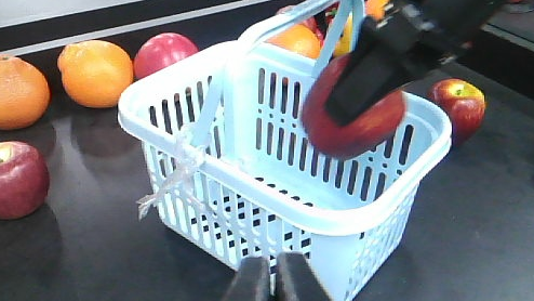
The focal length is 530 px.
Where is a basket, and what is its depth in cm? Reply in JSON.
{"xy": [240, 184], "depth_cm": 40.9}
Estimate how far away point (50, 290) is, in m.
0.51
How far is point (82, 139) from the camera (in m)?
0.71
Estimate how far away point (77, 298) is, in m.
0.50
